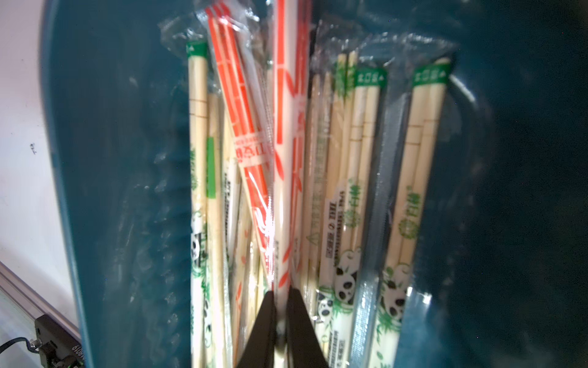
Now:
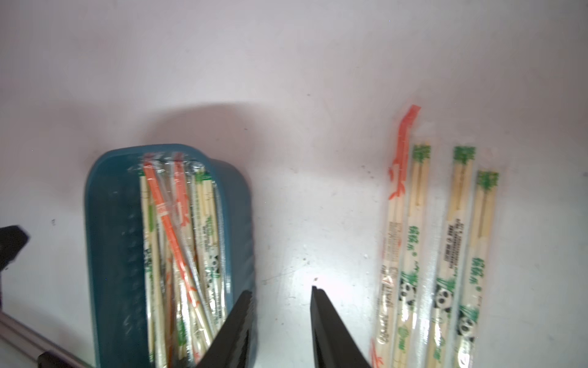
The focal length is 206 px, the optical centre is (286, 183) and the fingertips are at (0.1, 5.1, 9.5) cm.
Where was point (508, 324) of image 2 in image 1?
out of view
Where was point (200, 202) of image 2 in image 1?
[335, 144]
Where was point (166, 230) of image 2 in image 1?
[248, 199]
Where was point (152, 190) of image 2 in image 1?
[227, 94]
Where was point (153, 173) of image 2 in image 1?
[233, 45]
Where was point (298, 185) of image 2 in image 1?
out of view
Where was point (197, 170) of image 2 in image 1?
[340, 56]
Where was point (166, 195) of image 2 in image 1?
[262, 114]
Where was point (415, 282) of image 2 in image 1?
out of view
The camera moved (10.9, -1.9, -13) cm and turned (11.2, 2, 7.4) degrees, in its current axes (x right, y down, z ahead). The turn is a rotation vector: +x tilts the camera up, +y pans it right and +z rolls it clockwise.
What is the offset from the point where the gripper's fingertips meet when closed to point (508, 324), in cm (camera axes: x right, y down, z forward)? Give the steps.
Match in image 1: out of view, so can't triangulate
Depth by eye ≈ 15.5 cm
Right of the camera ≈ 16.7 cm
Down from the camera ≈ 9.9 cm
Offset = (right, down, depth) − fingertips = (16.7, 9.9, 15.5) − (0.1, 5.1, 9.5) = (16.6, 4.8, 6.0) cm
If I closed now, would that point be between the fingertips? no
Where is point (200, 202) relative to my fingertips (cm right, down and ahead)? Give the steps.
Match in image 1: (335, 144)
Lens distortion: small
Without the rotation = (335, 144) rotated by (-11.2, -2, -7.4) degrees = (324, 179)
Disparity in x = 324 − 200 = 124 px
Pixels from centre = 324 − 286 = 38 px
Depth = (focal length × move right − pixels from centre × move ahead) / disparity = (206 × 10.9 − 38 × (-13)) / 124 = (2245.4 − (-494)) / 124 = 2739.4 / 124 = 22.1 cm
Right of the camera = (x − centre x) × depth / focal length = (200 − 286) × 22.1 / 206 = -9.2 cm
Down from the camera = (y − centre y) × depth / focal length = (202 − 183) × 22.1 / 206 = 2.0 cm
Offset = (right, down, depth) − fingertips = (-9.2, 2.0, 22.1) − (0.1, 5.1, 9.5) = (-9.3, -3.1, 12.6) cm
If I closed now, would that point be between the fingertips? no
